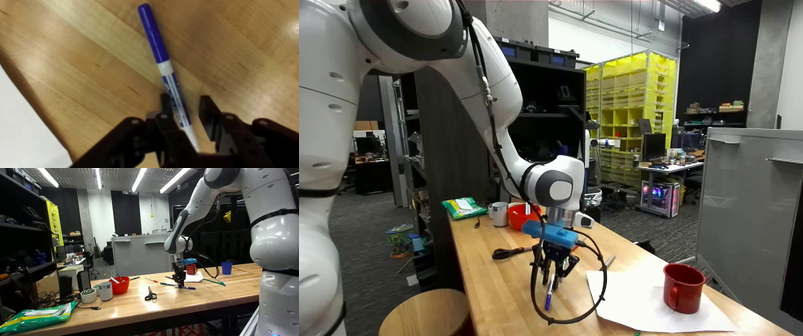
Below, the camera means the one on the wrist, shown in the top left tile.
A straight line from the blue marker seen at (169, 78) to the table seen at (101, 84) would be 5.8 centimetres long.
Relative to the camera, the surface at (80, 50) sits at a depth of 15.9 centimetres.
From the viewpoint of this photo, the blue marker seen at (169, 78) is 15.9 centimetres away.
